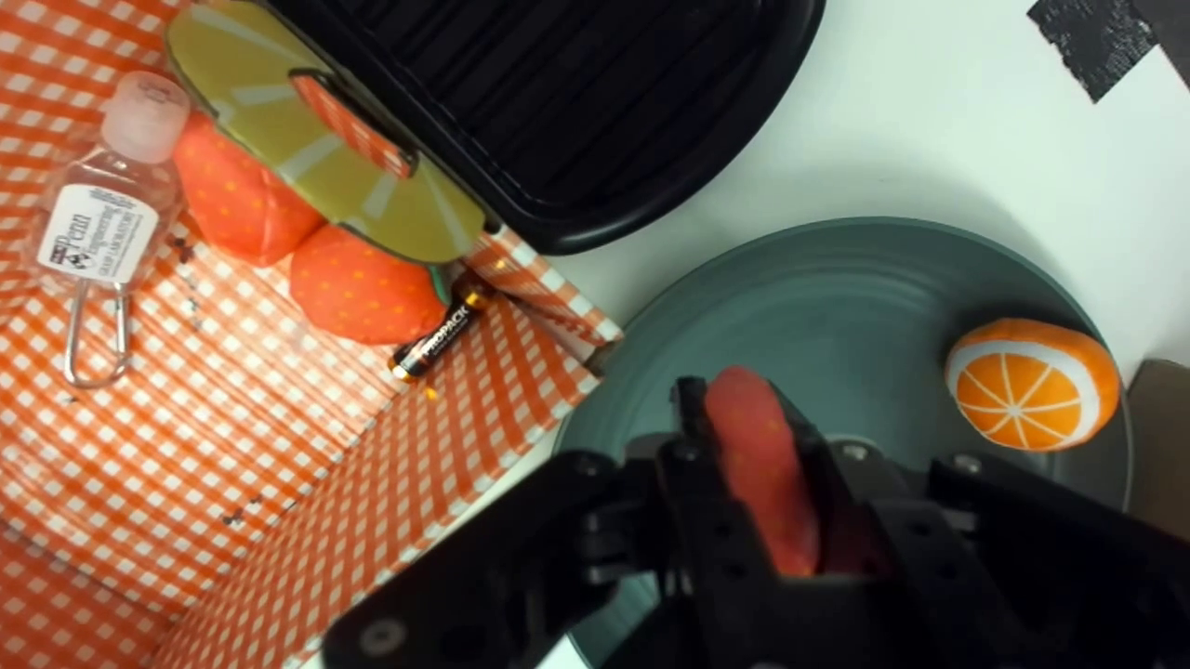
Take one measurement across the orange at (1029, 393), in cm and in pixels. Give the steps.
Real size ≈ 5.1 cm
Edge pixels: (1017, 448), (1046, 323)
Apparent size = √((1046 − 1017)² + (448 − 323)²) = 128 px
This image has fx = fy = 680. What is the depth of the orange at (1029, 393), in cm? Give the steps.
Depth = focal length × real size ÷ apparent size = 680 × 5.1 ÷ 128 = 27.1 cm
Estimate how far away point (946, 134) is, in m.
0.282
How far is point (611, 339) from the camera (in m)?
0.196
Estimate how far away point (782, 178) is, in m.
0.282
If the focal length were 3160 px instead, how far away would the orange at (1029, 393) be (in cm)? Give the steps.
Depth = focal length × real size ÷ apparent size = 3160 × 5.1 ÷ 128 = 125.9 cm
